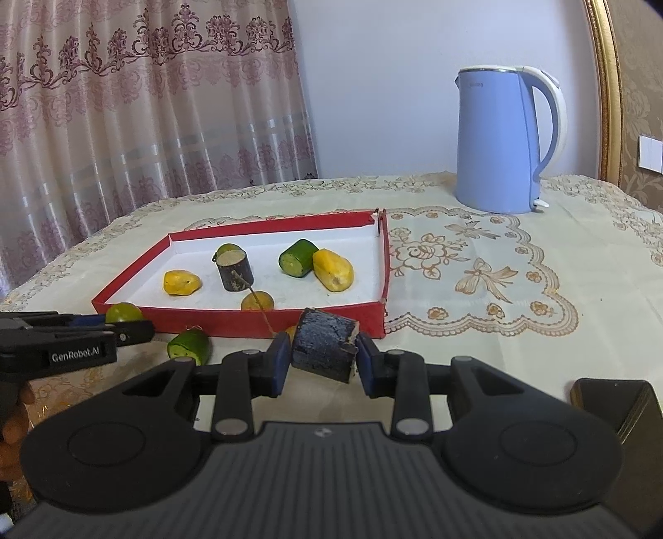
Determine whether the spot at (x=191, y=240) is positioned farther from the camera than the spot at (x=558, y=350). Return a boolean.
true
Determine whether the spot at (x=416, y=253) is positioned farther from the camera than the spot at (x=565, y=364). Return a boolean.
true
Determine whether the spot at (x=509, y=224) is positioned farther from the camera than the spot at (x=80, y=144). Return a boolean.
false
If I'm looking through this camera, how far away is the spot at (x=329, y=411) (mm)? A rough figure will do.
177 millimeters
Could you work out the distance between the spot at (x=80, y=144) and the spot at (x=191, y=240) (mm)? A rough figure will do.
744 millimeters
